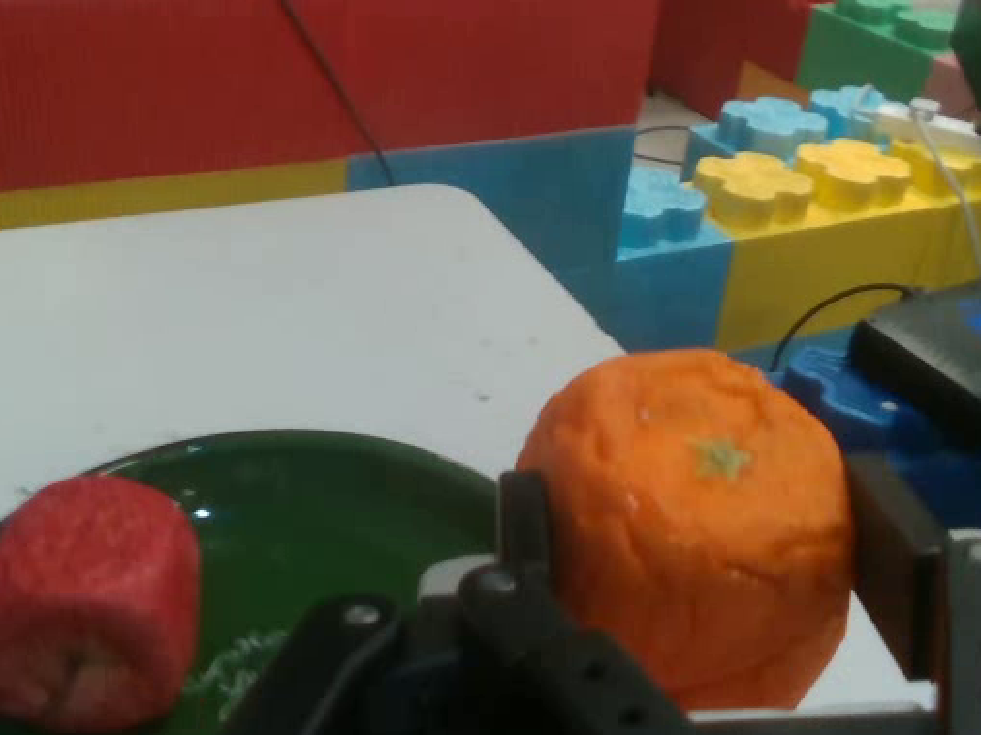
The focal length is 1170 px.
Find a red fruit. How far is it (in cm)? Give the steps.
Location: (80, 604)
Edges: (55, 731), (121, 477)
Size in the image = √((121 − 55)² + (731 − 477)²) = 262 px
Physical size ≈ 8.0 cm
Distance = focal length × physical size ÷ size in the image = 1170 × 8.0 ÷ 262 = 35.7 cm
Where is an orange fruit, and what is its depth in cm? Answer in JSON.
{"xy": [695, 516], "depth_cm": 16.3}
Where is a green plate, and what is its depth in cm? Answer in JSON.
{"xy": [324, 509], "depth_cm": 45.7}
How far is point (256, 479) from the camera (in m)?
0.458
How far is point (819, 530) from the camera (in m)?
0.167
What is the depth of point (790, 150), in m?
1.453
